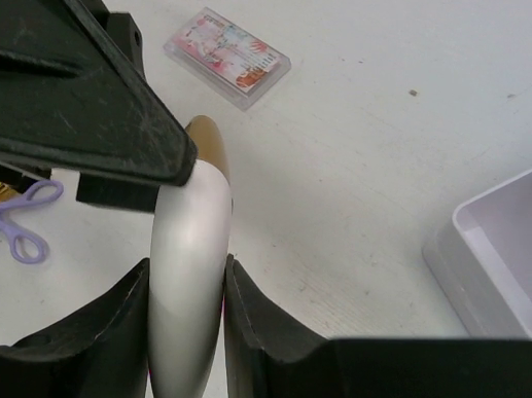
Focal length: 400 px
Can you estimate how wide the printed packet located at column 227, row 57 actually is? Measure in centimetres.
around 6.3 centimetres
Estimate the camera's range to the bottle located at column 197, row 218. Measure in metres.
around 0.114 metres
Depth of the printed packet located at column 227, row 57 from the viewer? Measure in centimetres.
around 38.3 centimetres
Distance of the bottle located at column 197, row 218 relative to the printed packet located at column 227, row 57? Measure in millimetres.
around 312 millimetres
